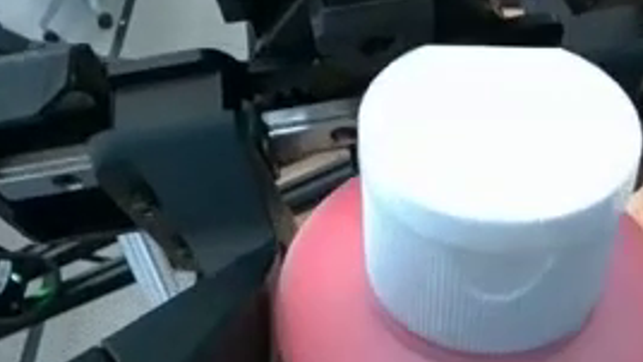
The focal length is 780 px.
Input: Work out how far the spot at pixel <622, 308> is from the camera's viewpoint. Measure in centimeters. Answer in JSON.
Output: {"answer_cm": 8.6}
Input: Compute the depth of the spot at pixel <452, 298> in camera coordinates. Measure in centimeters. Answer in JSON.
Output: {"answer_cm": 7.6}
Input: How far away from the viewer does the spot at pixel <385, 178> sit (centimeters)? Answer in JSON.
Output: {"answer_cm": 7.2}
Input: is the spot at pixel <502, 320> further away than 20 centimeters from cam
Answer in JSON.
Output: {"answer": false}
